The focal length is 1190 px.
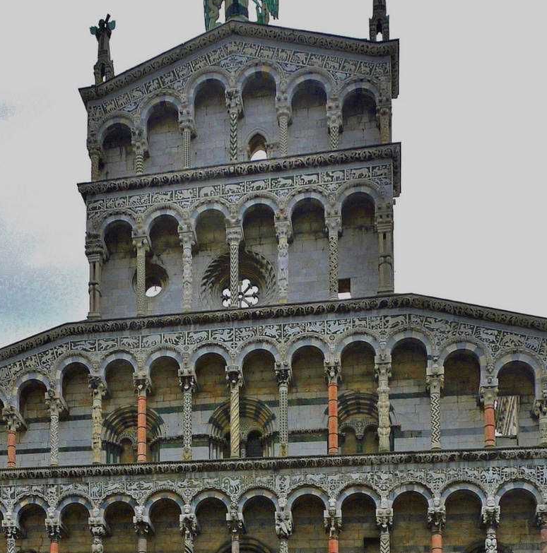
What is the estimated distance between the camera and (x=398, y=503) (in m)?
25.6

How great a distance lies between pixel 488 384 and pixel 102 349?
29.2 feet

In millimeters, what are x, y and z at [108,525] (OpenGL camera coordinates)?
(-3716, -5598, -26917)

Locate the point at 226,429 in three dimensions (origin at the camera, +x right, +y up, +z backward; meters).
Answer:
(-1.08, -3.51, -27.31)

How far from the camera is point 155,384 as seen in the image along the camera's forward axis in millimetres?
27931

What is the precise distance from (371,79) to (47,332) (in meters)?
9.89

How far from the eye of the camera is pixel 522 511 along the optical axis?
25.3 meters

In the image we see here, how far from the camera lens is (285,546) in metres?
25.6

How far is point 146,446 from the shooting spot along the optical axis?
89.4ft

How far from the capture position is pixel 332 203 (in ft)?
91.4

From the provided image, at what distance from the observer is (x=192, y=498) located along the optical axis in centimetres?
2617

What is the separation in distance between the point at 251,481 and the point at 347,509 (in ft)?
7.12

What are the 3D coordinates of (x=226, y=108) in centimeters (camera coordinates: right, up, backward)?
(-119, 426, -2997)

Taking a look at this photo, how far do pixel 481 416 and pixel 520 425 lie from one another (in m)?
0.84

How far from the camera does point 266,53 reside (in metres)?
29.9

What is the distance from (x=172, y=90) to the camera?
3018 centimetres

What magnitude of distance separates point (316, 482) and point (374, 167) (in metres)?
7.50

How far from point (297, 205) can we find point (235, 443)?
5.85m
